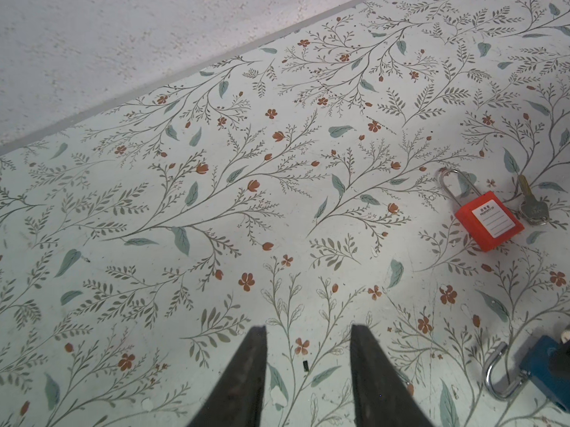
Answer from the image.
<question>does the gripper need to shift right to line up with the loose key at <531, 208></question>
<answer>Yes</answer>
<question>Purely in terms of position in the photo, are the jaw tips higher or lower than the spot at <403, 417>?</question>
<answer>Higher</answer>
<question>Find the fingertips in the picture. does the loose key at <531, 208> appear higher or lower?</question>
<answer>Higher</answer>
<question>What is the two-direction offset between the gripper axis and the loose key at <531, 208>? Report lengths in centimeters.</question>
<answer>23.9 cm to the right; 5.3 cm down</answer>
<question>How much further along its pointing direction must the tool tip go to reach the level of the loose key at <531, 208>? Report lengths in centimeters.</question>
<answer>Roughly 17.5 cm</answer>
